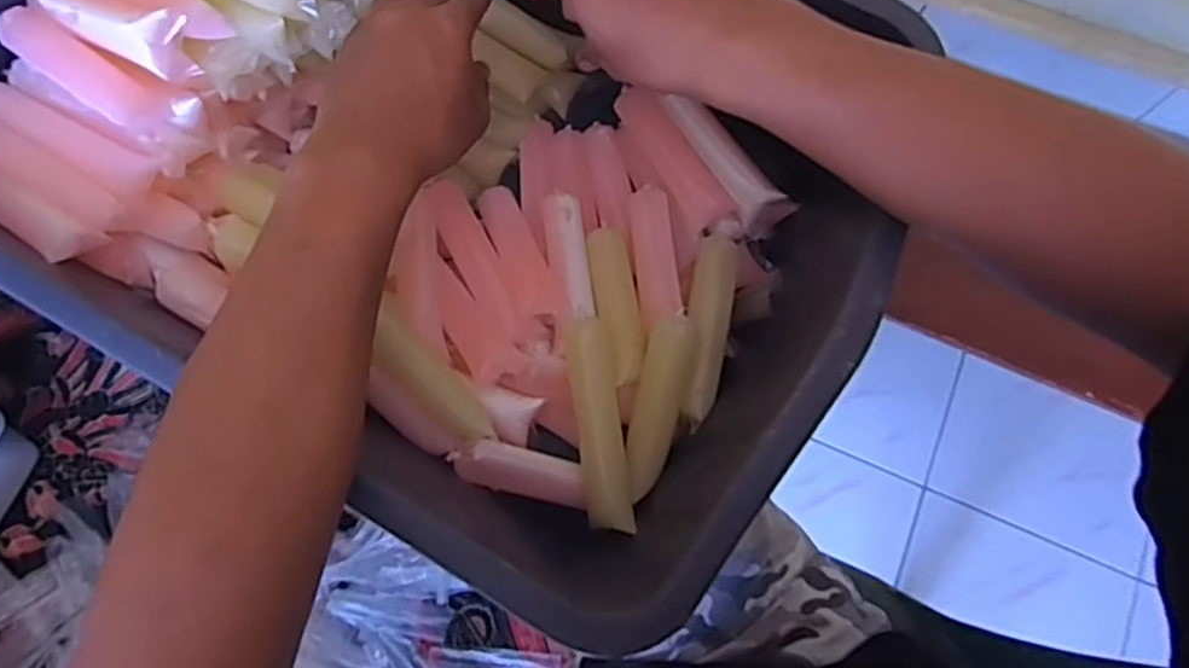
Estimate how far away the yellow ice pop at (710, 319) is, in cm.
45.8
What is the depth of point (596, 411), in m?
0.416
